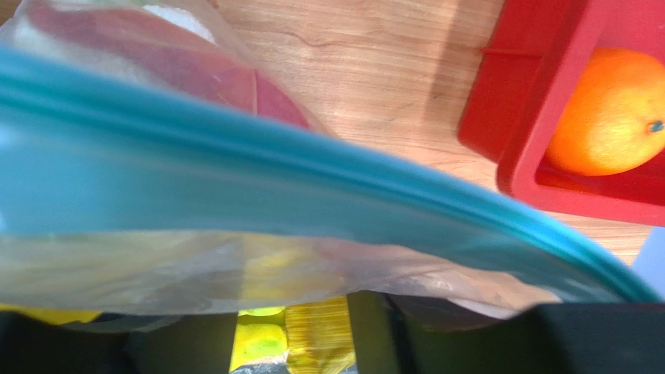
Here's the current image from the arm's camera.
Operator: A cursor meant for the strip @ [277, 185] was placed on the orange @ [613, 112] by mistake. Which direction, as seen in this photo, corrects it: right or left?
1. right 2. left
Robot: 2. left
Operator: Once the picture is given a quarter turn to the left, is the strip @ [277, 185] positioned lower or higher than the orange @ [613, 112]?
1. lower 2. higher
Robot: 1. lower
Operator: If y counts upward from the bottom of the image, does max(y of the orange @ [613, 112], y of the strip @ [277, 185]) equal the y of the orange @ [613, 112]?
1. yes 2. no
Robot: 1. yes
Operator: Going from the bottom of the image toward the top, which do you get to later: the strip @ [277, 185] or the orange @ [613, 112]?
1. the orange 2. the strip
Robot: 1. the orange
